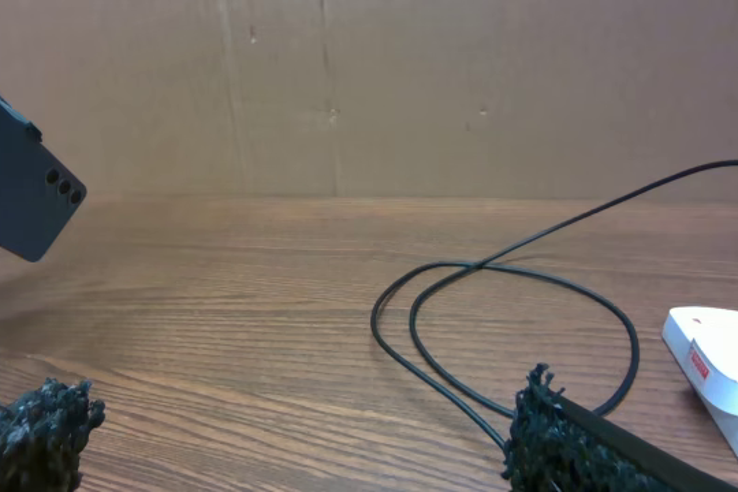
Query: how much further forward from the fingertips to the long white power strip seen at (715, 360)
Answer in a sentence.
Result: Projected onto the approach axis, the distance from the fingertips to the long white power strip seen at (715, 360) comes to 13.3 cm.
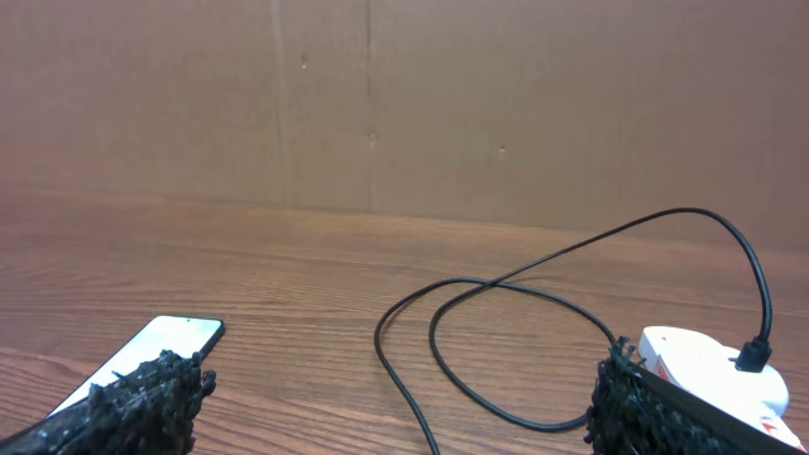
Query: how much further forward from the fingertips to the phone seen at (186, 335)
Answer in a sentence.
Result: Projected onto the approach axis, the distance from the fingertips to the phone seen at (186, 335) comes to 22.8 cm.
